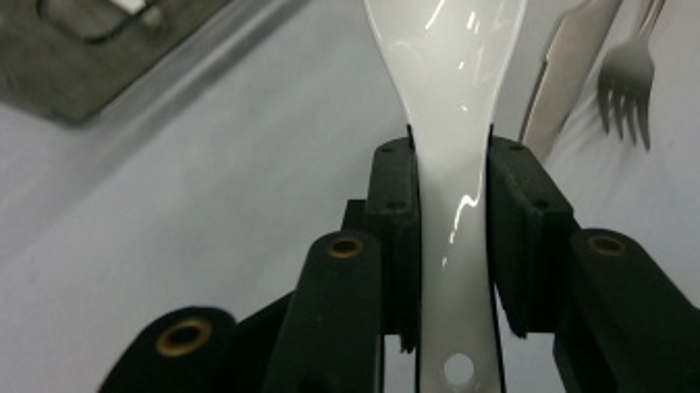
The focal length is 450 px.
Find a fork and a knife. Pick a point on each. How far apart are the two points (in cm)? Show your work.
Fork: pixel (626, 73), depth ≈ 20.1 cm
Knife: pixel (584, 23), depth ≈ 20.6 cm
Offset in the image plane ≈ 2.9 cm
Depth offset = 20.6 - 20.1 = 0.5 cm
Total distance = √(offset in the image plane² + depth offset²) = √(2.9² + 0.5²) = 2.9 cm
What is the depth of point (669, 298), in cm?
5.3
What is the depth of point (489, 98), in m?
0.085
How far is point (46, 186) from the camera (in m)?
0.177
